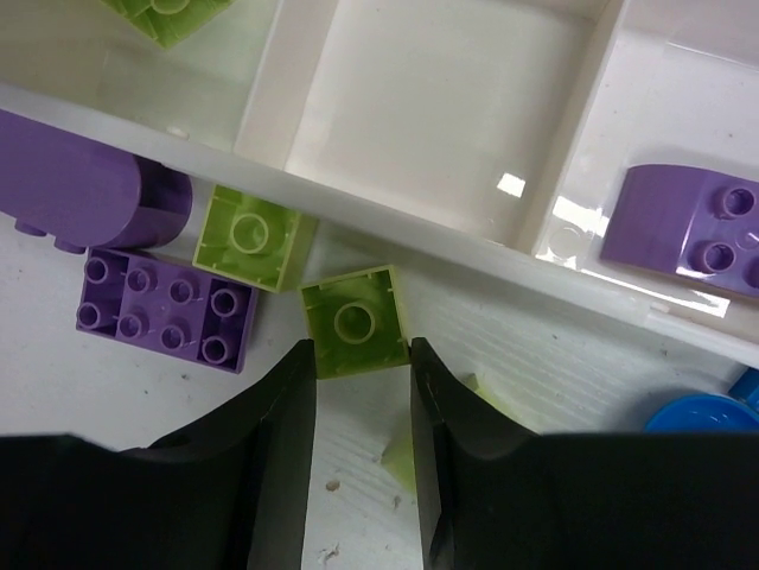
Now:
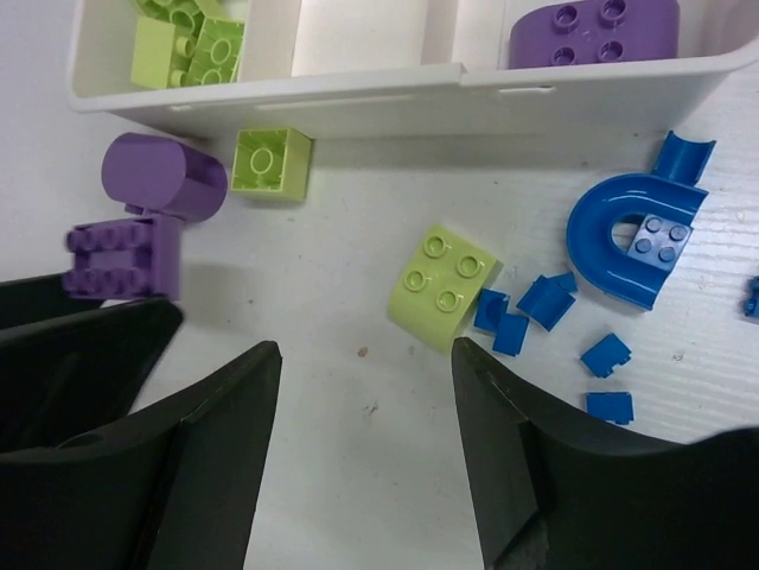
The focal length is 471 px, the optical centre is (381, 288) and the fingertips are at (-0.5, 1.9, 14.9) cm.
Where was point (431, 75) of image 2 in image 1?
[600, 301]
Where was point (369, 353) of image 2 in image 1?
[340, 489]
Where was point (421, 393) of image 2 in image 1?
[397, 551]
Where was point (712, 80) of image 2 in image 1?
out of view
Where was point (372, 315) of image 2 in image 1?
[356, 447]
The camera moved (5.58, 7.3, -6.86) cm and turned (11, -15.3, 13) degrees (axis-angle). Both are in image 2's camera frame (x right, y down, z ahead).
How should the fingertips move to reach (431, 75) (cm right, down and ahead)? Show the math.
Same point in image 1: (600, 301)
Lens distortion: small
With the camera's turn undone = (600, 301) rotated by (-11, 15.3, -13) degrees = (792, 327)
Parallax in x = 792 - 431 = 361 px
Pixels from centre = 792 - 381 = 411 px
Depth = (focal length · move right - pixels from centre · move ahead) / parallax = (471 · 5.58 - 411 · (-6.86)) / 361 = (2628.18 - (-2819.46)) / 361 = 5447.64 / 361 = 15.1 cm
Right of the camera = (x - centre x) · depth / focal length = (431 - 381) · 15.1 / 471 = 1.6 cm
Down from the camera = (y - centre y) · depth / focal length = (75 - 288) · 15.1 / 471 = -6.8 cm
Offset = (right, down, depth) - fingertips = (1.6, -6.8, 15.1) - (-0.5, 1.9, 14.9) = (2.1, -8.7, 0.2) cm
If I closed now, would that point be between the fingertips? no
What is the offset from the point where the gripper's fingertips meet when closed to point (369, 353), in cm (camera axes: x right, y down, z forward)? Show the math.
Same point in image 1: (340, 489)
Lens distortion: small
With the camera's turn undone = (340, 489) rotated by (-11, 15.3, -13) degrees = (533, 604)
Parallax in y = 604 - 353 = 251 px
Pixels from centre = 604 - 288 = 316 px
Depth = (focal length · move down - pixels from centre · move ahead) / parallax = (471 · 7.3 - 316 · (-6.86)) / 251 = (3438.3 - (-2167.76)) / 251 = 5606.06 / 251 = 22.3 cm
Right of the camera = (x - centre x) · depth / focal length = (369 - 381) · 22.3 / 471 = -0.6 cm
Down from the camera = (y - centre y) · depth / focal length = (353 - 288) · 22.3 / 471 = 3.1 cm
Offset = (right, down, depth) - fingertips = (-0.6, 3.1, 22.3) - (-0.5, 1.9, 14.9) = (-0.1, 1.2, 7.4) cm
If I closed now, would that point be between the fingertips? no
